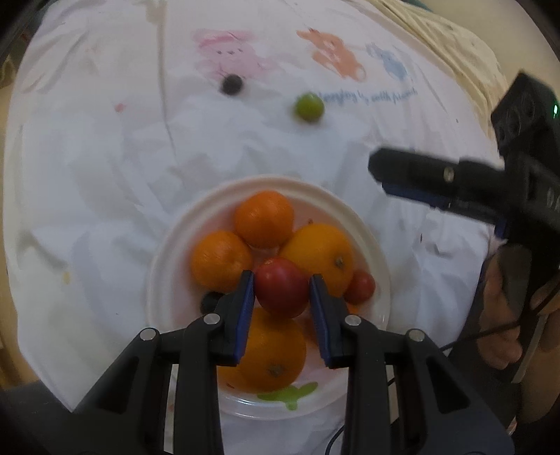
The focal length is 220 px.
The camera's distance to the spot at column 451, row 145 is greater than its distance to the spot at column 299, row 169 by 9.7 cm.
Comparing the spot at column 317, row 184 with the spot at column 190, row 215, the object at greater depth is the spot at column 317, row 184.
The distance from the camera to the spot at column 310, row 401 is 13.2 cm.
